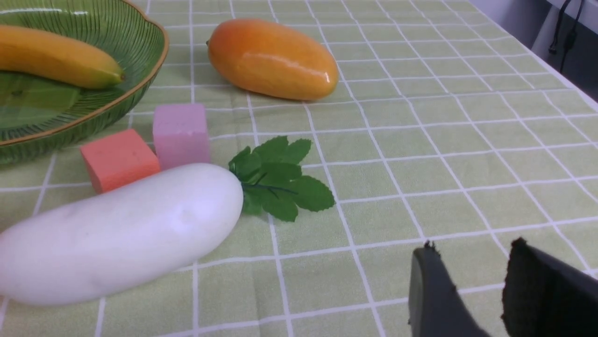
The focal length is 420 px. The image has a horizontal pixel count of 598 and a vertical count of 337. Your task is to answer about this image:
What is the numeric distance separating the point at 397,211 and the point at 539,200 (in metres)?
0.110

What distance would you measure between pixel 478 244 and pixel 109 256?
21.9 cm

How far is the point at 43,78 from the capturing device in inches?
14.70

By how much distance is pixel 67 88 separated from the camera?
367 mm

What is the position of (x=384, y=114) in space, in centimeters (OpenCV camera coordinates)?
(6.8, -5.5, 37.7)

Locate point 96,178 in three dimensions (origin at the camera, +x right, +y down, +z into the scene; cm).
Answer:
(-12.8, 0.1, 25.6)

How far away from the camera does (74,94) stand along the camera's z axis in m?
0.361

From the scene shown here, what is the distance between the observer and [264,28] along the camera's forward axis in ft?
1.189

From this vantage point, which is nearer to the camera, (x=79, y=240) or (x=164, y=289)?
(x=79, y=240)

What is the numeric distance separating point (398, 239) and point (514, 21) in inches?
29.48

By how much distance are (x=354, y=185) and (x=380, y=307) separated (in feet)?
0.318

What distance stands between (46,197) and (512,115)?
1.257 feet

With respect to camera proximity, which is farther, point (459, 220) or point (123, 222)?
point (459, 220)

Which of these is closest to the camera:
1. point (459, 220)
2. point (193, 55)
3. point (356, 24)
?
point (459, 220)

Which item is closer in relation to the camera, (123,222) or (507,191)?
(123,222)

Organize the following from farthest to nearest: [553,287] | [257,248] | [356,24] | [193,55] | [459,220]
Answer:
[356,24]
[193,55]
[459,220]
[257,248]
[553,287]

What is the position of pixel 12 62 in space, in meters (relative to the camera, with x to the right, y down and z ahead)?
(-0.251, -0.096, 0.360)

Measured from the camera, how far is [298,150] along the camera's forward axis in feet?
0.880

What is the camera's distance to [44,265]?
0.190 m

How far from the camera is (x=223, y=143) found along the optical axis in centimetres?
33.0

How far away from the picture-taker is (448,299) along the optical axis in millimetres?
82

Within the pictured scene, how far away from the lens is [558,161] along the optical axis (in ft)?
1.145

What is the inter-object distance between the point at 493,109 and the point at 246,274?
0.930ft
